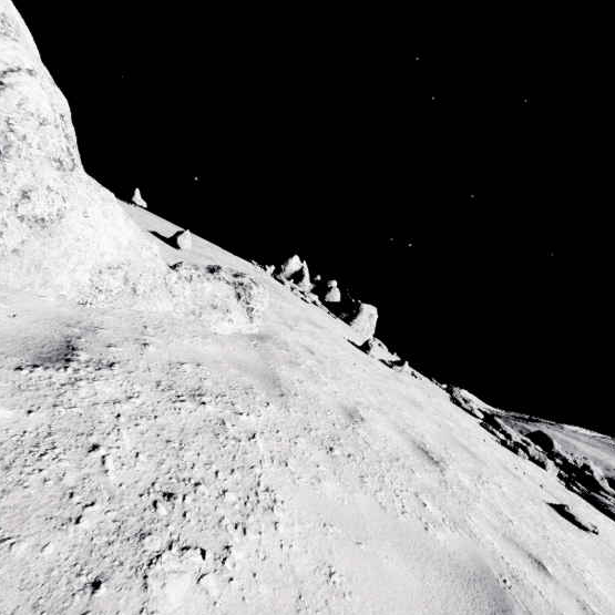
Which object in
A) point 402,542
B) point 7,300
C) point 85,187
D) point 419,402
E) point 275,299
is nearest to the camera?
point 402,542

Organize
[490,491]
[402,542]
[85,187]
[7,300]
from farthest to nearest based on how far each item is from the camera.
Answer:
[490,491] → [85,187] → [7,300] → [402,542]

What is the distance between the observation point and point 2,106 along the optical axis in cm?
272

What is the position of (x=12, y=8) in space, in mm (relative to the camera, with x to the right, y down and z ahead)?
(-3182, -3214, 3765)

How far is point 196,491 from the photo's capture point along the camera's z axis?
68.0 inches

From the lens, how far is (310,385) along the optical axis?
473 centimetres

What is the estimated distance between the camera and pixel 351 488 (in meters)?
2.60

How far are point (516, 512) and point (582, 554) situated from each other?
0.73m

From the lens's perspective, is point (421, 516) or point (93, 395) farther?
point (421, 516)

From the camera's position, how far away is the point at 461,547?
8.61 ft

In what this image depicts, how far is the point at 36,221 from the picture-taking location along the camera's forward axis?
117 inches

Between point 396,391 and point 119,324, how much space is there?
6113mm

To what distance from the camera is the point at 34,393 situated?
5.91 ft

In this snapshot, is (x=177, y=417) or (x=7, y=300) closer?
(x=177, y=417)

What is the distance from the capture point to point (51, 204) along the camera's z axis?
9.95 ft

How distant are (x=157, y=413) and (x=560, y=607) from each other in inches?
124

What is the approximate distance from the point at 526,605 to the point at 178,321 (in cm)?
398

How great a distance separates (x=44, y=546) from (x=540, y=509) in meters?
6.01

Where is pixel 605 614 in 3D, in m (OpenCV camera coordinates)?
(2.37, 2.45, 2.87)

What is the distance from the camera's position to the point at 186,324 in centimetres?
432

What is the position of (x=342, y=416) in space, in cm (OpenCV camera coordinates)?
(41, 129, 417)

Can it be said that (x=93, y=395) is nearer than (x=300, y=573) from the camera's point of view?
No

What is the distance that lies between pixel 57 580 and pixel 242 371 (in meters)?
2.74
